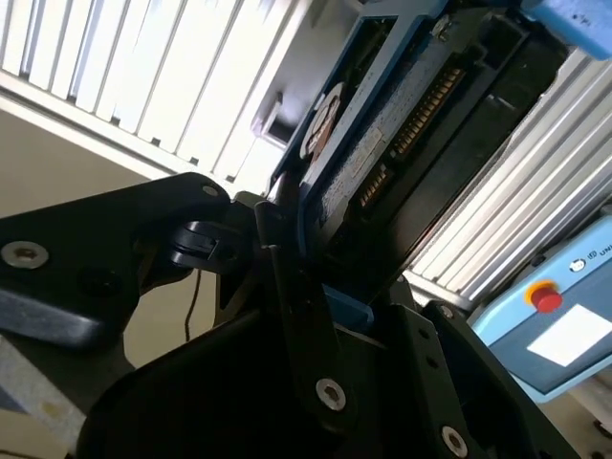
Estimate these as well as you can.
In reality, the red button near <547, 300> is 2.7 centimeters wide.
